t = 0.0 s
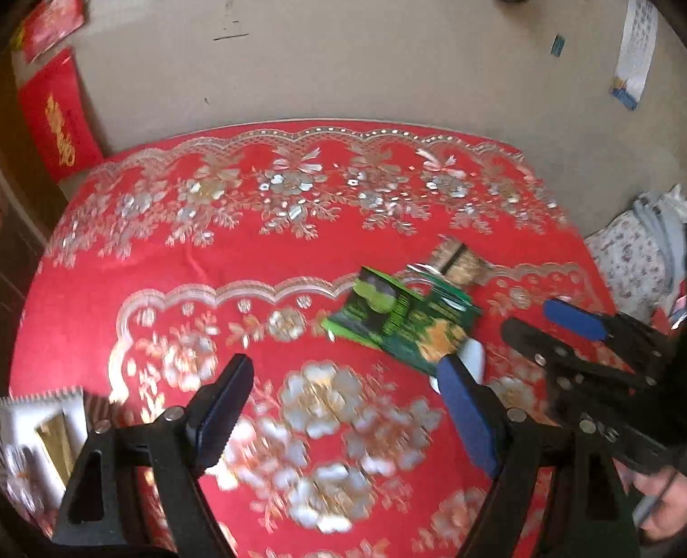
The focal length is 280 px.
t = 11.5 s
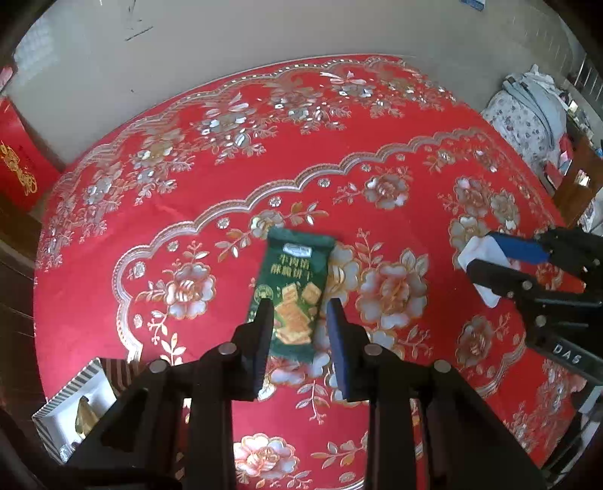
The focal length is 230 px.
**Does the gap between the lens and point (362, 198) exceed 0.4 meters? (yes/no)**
no

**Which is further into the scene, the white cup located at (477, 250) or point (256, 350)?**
My answer is the white cup located at (477, 250).

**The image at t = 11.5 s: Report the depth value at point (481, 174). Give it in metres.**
I'd estimate 0.223 meters.

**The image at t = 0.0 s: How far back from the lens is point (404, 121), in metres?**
About 0.424 meters.

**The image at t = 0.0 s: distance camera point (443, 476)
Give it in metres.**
The depth is 0.159 meters.

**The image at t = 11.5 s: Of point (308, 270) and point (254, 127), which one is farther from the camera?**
My answer is point (254, 127).

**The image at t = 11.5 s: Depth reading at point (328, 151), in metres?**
That's 0.230 meters.

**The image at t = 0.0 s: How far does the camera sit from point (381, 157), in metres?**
Around 0.351 meters.

